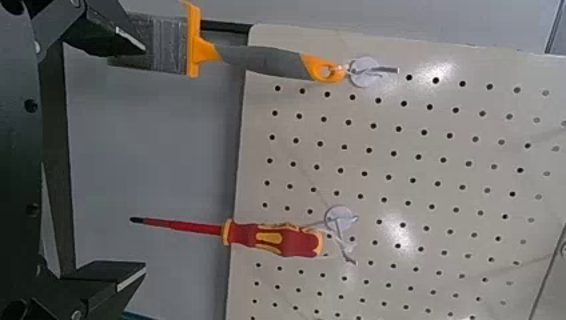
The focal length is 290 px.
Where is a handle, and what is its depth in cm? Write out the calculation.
Location: (290, 240)
Opposite edges: (223, 237), (322, 241)
Apparent size = √((322 - 223)² + (241 - 237)²) = 99 px
Actual size ≈ 9.6 cm
Depth = focal length · actual size / apparent size = 290 · 9.6 / 99 = 28.1 cm
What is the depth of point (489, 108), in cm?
31.6
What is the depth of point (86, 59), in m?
0.381
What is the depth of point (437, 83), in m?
0.317
